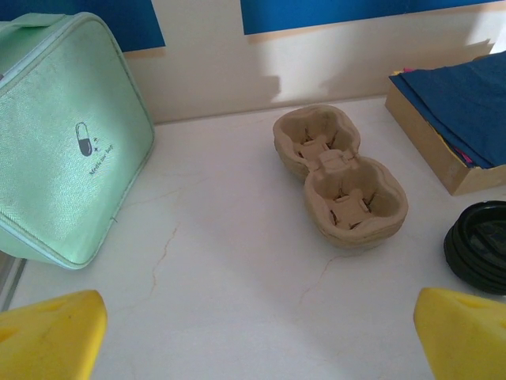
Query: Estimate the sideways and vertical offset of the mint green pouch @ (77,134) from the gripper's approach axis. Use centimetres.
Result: The alignment correction needed for the mint green pouch @ (77,134) in the gripper frame is 20.6 cm to the left and 2.5 cm down.
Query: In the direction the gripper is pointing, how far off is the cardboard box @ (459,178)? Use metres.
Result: For the fingertips to be even with the cardboard box @ (459,178), the arm must advance 0.295 m.
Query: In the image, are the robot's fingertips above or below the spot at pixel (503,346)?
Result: The robot's fingertips appear above the spot at pixel (503,346) in the image.
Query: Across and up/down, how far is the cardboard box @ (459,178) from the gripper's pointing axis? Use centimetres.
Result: Aligning the claw with the cardboard box @ (459,178) in the tool frame takes 26.0 cm to the right and 8.6 cm down.
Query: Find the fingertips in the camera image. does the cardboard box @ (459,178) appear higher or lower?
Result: In the camera image, the cardboard box @ (459,178) appears higher than the fingertips.
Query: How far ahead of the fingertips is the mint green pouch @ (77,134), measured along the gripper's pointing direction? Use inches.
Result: For the fingertips to be even with the mint green pouch @ (77,134), the arm must advance 10.9 in.
